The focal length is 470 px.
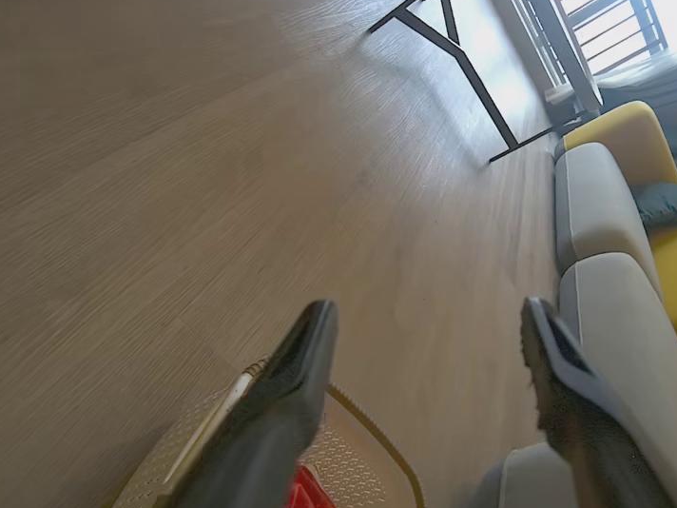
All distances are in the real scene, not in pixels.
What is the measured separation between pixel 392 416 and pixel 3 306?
542 millimetres

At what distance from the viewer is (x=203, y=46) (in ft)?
2.682

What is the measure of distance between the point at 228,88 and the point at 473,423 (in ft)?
2.608

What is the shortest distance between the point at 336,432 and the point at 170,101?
0.513 metres

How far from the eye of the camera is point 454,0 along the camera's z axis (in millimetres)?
2247

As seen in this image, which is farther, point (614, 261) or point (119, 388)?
point (614, 261)

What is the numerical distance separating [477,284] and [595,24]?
304.3cm

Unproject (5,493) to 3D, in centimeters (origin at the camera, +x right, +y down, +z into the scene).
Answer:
(-26.6, 19.4, 43.0)

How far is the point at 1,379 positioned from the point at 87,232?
0.559ft

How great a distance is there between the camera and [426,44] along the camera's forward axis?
1661 mm

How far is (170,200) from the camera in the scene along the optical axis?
660mm

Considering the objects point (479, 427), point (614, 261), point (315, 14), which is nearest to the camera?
point (479, 427)

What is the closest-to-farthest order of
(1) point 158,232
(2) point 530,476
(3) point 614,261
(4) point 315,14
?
(1) point 158,232 < (2) point 530,476 < (4) point 315,14 < (3) point 614,261

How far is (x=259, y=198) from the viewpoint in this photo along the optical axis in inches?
30.43

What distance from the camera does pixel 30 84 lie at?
1.938 feet

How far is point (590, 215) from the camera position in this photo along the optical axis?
1.899 m

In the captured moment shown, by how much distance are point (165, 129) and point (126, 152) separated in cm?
7.6

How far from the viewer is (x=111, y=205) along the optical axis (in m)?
0.601

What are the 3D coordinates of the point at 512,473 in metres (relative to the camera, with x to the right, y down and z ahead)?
(0.287, 0.370, 0.737)

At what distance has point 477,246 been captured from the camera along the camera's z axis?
132.8 centimetres

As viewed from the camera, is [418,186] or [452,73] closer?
[418,186]

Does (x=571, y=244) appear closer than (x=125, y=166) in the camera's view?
No

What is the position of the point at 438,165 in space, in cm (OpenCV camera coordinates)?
(28.8, -26.2, 133.6)
